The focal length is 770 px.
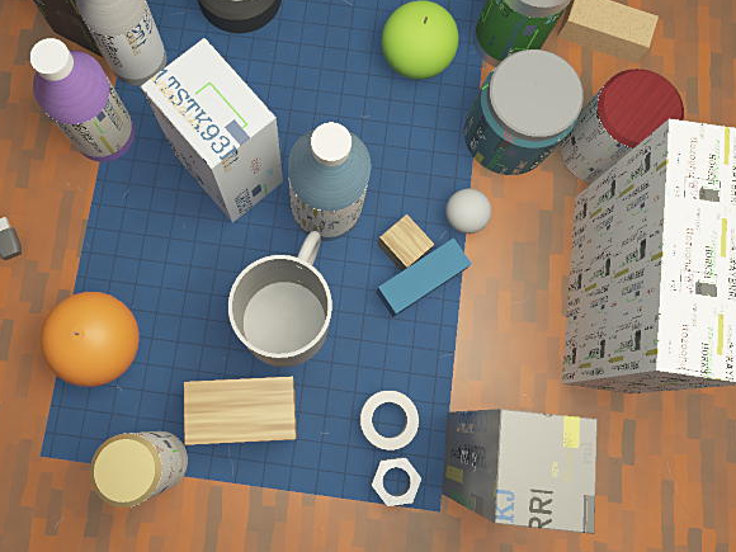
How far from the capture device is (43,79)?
600mm

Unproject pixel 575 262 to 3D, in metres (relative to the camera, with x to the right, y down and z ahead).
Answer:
(0.195, -0.013, 0.740)

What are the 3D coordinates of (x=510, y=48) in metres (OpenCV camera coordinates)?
(0.137, -0.218, 0.745)

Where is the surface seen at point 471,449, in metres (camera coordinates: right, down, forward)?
(0.078, 0.133, 0.599)

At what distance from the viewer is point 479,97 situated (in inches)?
27.60

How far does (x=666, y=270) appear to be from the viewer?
54.9 cm

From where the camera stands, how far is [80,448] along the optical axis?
27.10 inches

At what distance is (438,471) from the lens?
70.9 centimetres

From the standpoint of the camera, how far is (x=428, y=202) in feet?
2.479

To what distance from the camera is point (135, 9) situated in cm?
64.1

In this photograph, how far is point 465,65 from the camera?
785 millimetres

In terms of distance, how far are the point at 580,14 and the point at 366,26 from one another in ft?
0.693

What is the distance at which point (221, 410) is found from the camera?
0.644 metres
